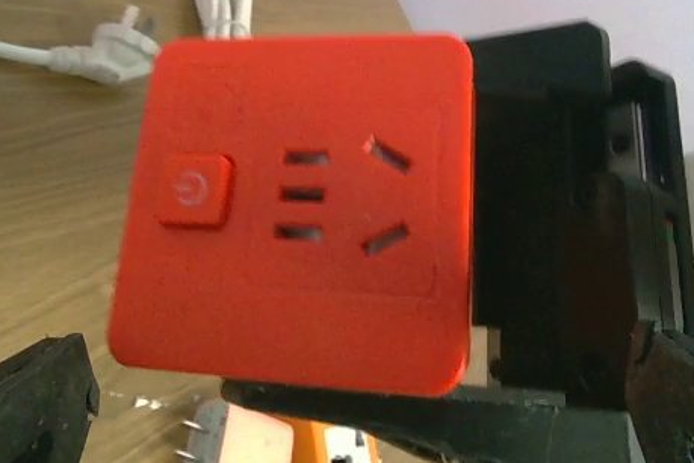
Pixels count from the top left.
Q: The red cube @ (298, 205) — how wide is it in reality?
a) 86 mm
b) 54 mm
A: b
